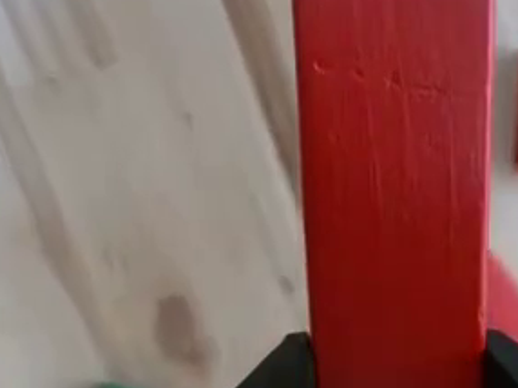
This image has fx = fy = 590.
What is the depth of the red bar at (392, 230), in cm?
9.3
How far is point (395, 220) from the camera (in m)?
0.093
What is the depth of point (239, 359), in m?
0.250
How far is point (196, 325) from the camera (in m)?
0.243
